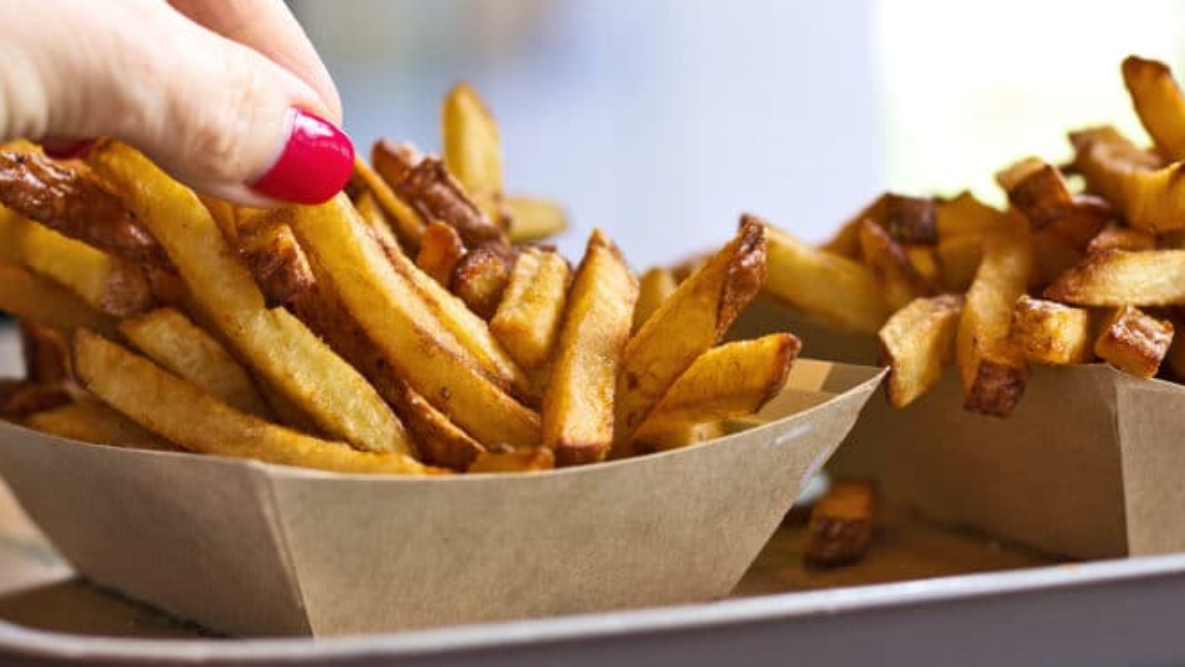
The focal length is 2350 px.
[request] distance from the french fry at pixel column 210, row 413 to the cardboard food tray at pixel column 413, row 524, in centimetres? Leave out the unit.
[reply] 4.1
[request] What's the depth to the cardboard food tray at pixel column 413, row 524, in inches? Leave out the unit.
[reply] 13.3
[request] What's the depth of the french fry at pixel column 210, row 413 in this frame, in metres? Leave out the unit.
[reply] 0.359
